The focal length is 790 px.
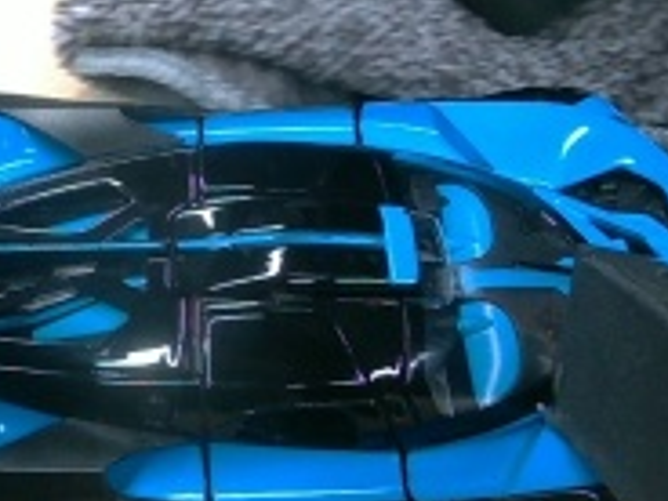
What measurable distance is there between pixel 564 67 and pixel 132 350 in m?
0.093

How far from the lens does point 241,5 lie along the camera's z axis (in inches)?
5.45

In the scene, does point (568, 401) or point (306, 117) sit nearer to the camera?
point (568, 401)

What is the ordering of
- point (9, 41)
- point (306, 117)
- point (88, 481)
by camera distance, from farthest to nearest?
point (9, 41)
point (306, 117)
point (88, 481)

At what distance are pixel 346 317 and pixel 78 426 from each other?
38mm

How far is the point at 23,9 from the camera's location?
0.165 metres

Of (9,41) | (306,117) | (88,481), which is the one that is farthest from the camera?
(9,41)

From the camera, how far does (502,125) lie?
12.9 cm

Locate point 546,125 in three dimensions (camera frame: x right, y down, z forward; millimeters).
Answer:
(32, -20, 131)

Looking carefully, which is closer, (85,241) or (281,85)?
(85,241)

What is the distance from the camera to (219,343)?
104 mm

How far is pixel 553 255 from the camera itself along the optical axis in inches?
4.60

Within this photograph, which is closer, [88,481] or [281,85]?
[88,481]

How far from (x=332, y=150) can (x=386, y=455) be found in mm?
45

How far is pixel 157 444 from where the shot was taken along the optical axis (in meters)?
0.099

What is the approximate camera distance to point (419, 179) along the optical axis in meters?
0.122

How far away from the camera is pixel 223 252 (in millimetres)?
107

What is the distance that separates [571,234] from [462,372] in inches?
1.03

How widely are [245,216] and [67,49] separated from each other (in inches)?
2.32

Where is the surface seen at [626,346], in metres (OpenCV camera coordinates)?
(0.029, 0.010, 0.086)

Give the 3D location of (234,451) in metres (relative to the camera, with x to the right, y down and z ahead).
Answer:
(-0.013, 0.026, 0.101)

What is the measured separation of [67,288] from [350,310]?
39 millimetres

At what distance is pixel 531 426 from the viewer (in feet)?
0.349
